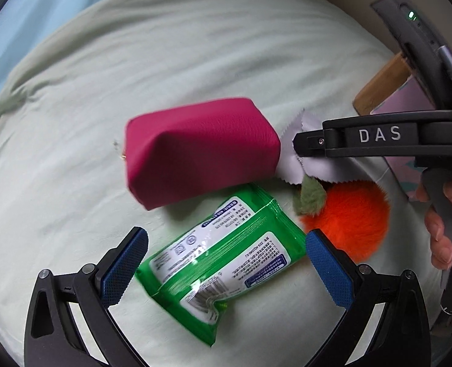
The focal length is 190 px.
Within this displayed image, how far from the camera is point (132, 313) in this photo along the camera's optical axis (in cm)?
10.2

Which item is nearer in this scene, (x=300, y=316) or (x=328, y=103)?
(x=300, y=316)

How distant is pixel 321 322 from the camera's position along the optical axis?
0.114 m

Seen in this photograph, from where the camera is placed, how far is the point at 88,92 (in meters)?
0.136

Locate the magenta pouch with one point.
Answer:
(201,151)

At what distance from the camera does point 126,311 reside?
0.335ft

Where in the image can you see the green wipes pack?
(218,263)

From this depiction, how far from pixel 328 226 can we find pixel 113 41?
30.4 cm

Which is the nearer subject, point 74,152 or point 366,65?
point 74,152

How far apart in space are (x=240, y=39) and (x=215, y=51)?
0.127 ft

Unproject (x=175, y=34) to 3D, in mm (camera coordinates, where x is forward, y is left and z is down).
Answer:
(161, 59, -172)

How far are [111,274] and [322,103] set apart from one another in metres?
0.213

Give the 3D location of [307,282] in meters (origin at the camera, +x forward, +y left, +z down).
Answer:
(0.123, -0.064, 0.079)

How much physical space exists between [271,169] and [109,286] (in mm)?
112

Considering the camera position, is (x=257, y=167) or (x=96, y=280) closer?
(x=96, y=280)

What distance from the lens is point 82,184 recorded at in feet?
0.389

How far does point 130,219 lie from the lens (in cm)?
11.9

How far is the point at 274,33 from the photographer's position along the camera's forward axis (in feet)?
0.579

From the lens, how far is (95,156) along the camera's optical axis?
4.90 inches
